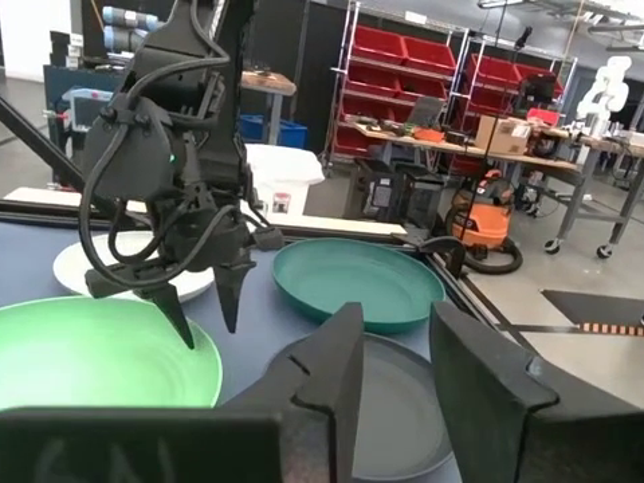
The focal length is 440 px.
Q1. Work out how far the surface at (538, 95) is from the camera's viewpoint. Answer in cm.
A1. Roughly 366.4 centimeters.

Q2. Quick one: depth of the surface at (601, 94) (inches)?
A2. I'd estimate 114.4 inches.

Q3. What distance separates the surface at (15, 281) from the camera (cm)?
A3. Its depth is about 51.9 centimeters.

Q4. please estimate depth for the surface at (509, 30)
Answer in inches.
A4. Its depth is about 167.6 inches.

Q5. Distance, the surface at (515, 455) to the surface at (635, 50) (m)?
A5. ~5.741 meters

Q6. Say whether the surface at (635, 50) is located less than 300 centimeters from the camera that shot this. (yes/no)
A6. no

